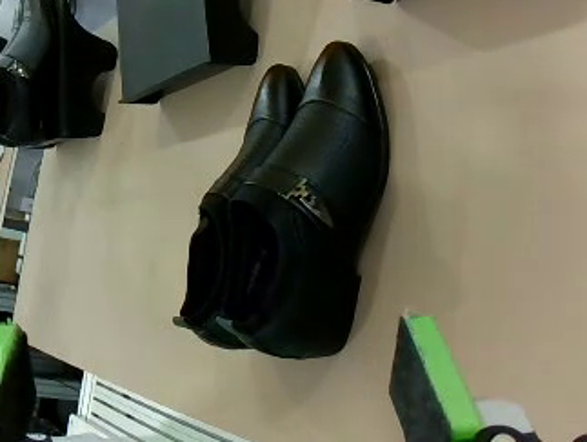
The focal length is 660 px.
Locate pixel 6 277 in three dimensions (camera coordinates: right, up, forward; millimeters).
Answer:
(-926, -198, 2006)

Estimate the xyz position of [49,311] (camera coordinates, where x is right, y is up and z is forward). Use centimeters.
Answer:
(-40.1, -15.8, 104.4)

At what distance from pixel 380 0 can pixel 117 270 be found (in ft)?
1.719

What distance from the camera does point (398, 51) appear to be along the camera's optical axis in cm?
55.3

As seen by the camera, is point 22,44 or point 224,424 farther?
point 22,44

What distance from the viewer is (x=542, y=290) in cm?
41.6

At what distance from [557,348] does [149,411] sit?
2.500 feet

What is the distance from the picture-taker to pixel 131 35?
0.809 m

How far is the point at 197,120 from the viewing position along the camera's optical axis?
0.794m

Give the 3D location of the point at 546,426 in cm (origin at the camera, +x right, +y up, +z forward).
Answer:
(16.4, -13.2, 39.2)

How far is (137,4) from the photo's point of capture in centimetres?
79.4

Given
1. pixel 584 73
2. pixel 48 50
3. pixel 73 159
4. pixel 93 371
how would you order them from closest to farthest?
pixel 584 73 → pixel 93 371 → pixel 48 50 → pixel 73 159

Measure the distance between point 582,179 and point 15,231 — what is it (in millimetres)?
1939

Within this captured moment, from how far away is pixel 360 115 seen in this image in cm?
53.6

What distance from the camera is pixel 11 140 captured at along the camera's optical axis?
1.005 metres

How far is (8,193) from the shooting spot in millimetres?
1946

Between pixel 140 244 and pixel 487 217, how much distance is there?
509mm

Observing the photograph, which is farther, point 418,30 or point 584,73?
point 418,30

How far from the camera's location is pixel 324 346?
52.8 cm

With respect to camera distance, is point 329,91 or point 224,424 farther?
point 224,424

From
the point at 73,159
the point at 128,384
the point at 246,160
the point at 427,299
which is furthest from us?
the point at 73,159

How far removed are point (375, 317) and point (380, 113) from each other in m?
0.167

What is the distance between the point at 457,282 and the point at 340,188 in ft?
0.384
